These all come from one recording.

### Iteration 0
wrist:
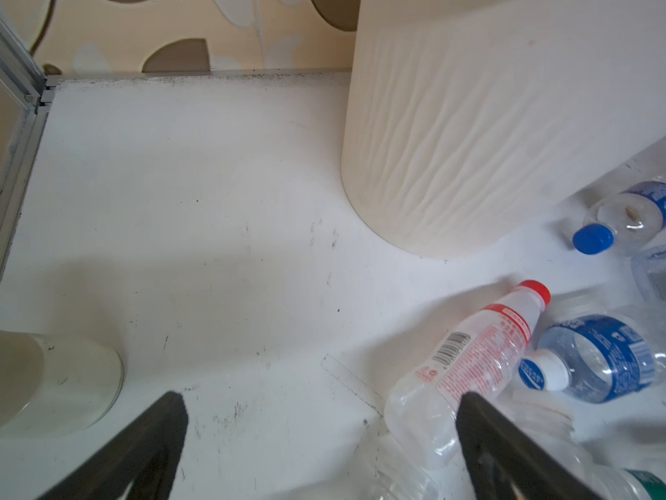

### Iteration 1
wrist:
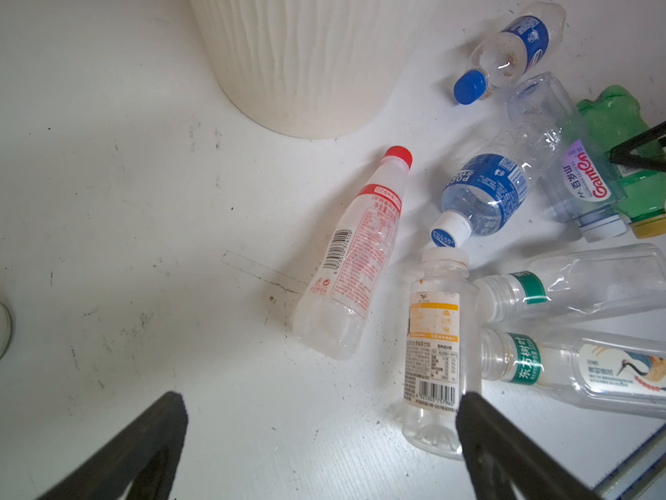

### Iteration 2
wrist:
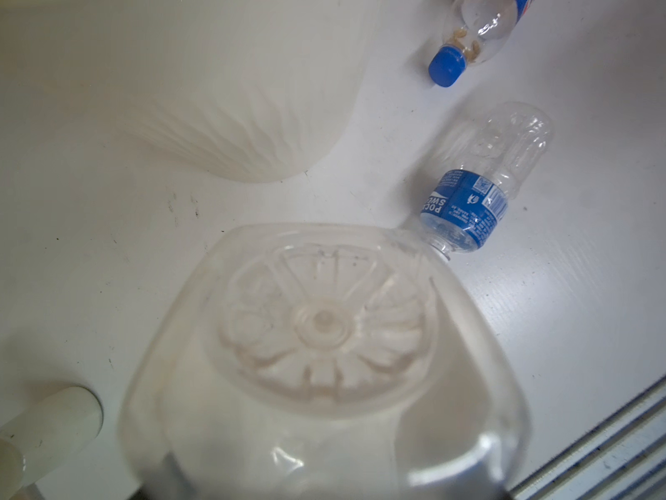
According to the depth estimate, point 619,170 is 12.1 inches from the camera.
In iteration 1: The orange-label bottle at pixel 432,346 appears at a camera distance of 8.6 inches.
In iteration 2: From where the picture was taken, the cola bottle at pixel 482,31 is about 10.3 inches away.
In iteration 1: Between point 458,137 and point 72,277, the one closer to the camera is point 72,277.
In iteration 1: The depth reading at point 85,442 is 8.1 inches.
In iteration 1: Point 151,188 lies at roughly 10.3 inches from the camera.
